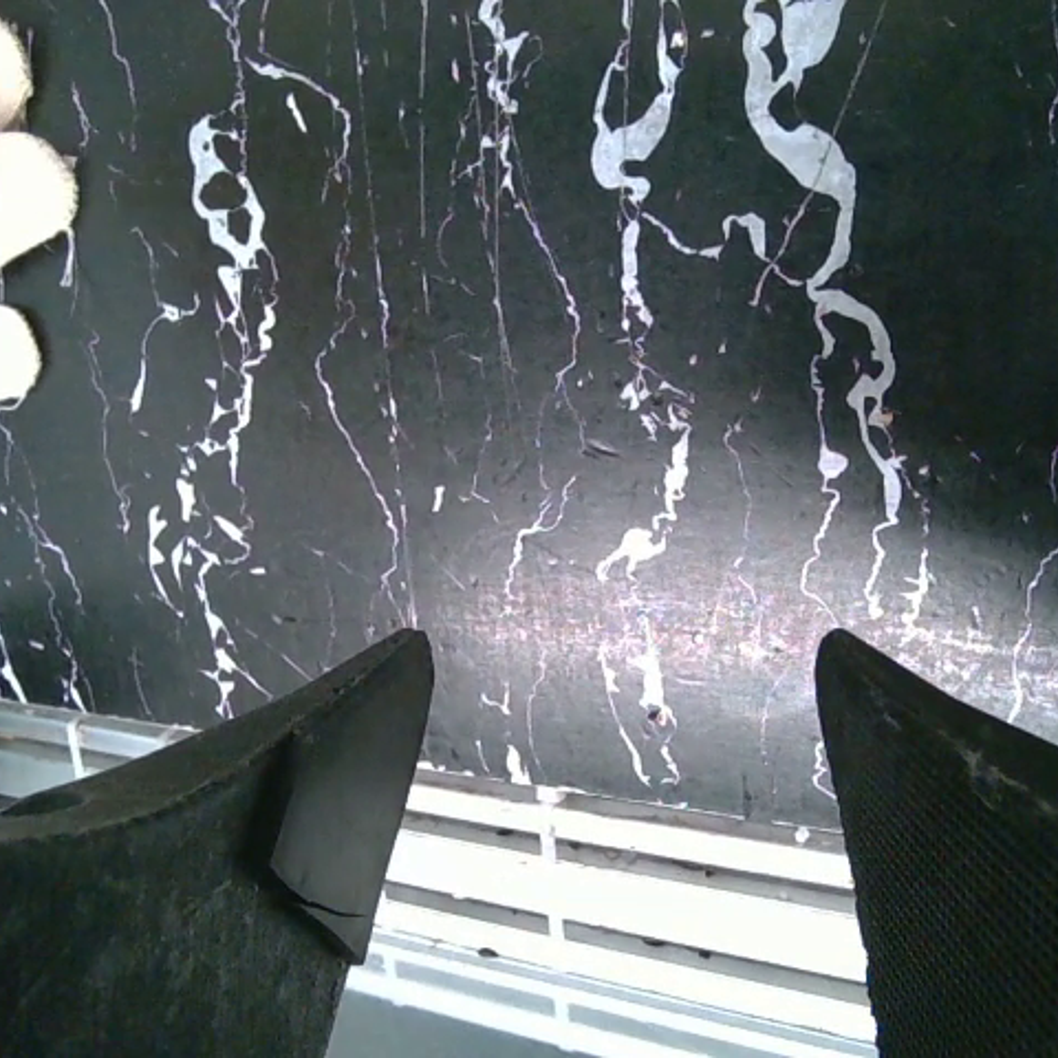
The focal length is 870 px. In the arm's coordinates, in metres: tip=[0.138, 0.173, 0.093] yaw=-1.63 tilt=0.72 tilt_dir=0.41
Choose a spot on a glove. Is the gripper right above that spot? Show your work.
Glove: pixel (3, 188)
Spot straight below the gripper: (748, 544)
Offset right in the image ~ -0.244 m
Offset up in the image ~ 0.098 m
Image right, in the arm's axes = (cos(yaw), sin(yaw)) = (cos(-1.63), sin(-1.63)) = (-0.059, -0.998)
Image up, in the arm's axes = (-sin(yaw), cos(yaw)) = (0.998, -0.059)
Move = offset right * image right + offset up * image up = -0.244 * (-0.059, -0.998) + 0.098 * (0.998, -0.059) = (0.112, 0.238) m
Target = tip + move = (0.138, 0.173) + (0.112, 0.238) = (0.250, 0.411) m
Length of the move = sqrt(0.112**2 + 0.238**2) = 0.263 m
Lined up (within 0.02 m)? 0.263 >= 0.02, so no
